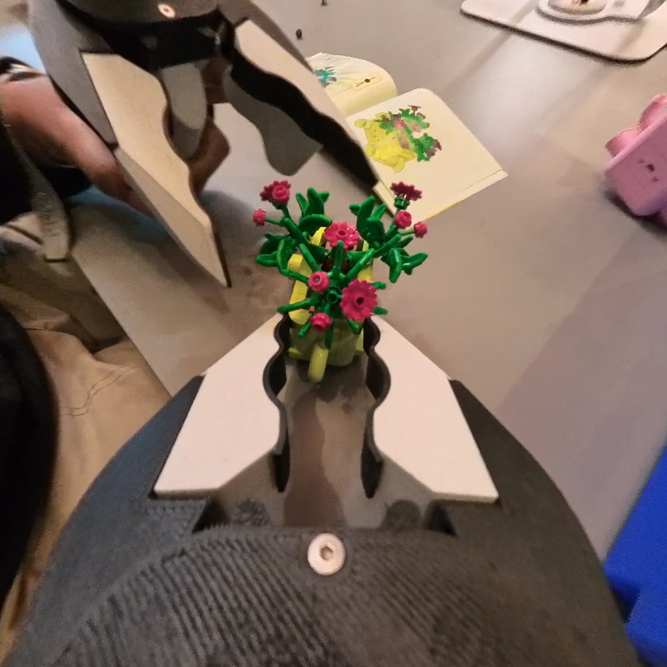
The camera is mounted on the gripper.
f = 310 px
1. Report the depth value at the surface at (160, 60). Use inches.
5.9 inches
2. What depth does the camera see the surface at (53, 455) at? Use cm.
19.0 centimetres
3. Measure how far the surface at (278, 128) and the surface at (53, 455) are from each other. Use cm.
24.7 centimetres
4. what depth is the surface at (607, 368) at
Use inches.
6.6 inches
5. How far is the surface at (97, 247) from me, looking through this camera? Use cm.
22.2 centimetres
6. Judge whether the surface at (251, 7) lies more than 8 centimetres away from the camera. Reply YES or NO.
YES
